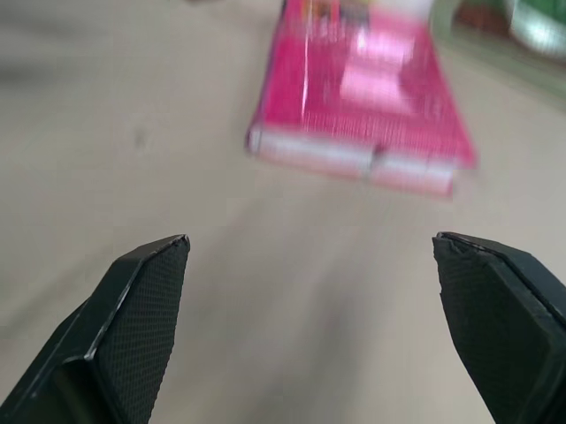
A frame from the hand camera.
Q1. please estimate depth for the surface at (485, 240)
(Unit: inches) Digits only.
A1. 3.1

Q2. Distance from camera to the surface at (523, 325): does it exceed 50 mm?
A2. Yes.

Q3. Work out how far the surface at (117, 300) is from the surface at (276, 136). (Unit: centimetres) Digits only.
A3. 15.0

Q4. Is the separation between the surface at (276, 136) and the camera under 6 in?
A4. No.

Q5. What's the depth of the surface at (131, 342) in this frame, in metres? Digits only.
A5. 0.065

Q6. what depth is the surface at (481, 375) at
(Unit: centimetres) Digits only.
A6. 7.3

